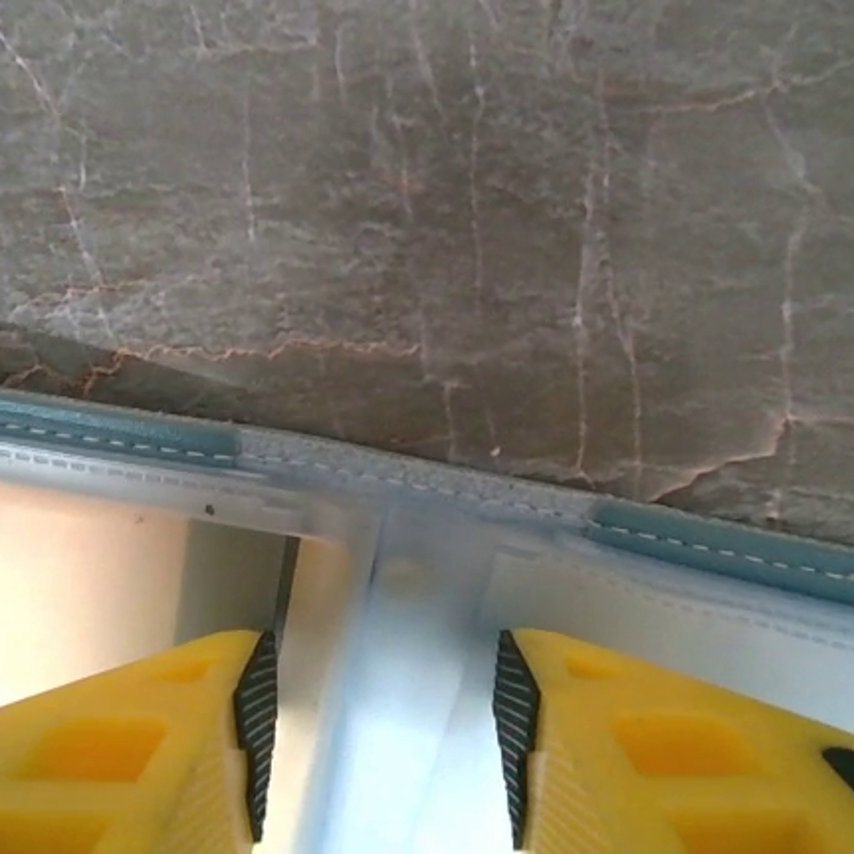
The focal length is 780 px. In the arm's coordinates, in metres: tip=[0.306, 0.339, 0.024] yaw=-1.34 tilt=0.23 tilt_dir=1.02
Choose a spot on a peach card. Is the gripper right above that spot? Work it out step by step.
Peach card: at (22, 577)
Spot straight below the gripper: (391, 654)
Gap right in the image ≈ -0.045 m
Gap up in the image ≈ 0.009 m
Image right, in the arm's axes = (cos(yaw), sin(yaw)) = (cos(-1.34), sin(-1.34)) = (0.229, -0.973)
Image up, in the arm's axes = (-sin(yaw), cos(yaw)) = (0.973, 0.229)
Move = gap right × image right + gap up × image up = -0.045 × (0.229, -0.973) + 0.009 × (0.973, 0.229) = (-0.002, 0.046) m
Target = tip + move = (0.306, 0.339) + (-0.002, 0.046) = (0.304, 0.385) m
Distance to move = √((-0.002)² + 0.046²) = 0.046 m
Lined up (within 0.02 m)? 0.046 ≥ 0.02, so no
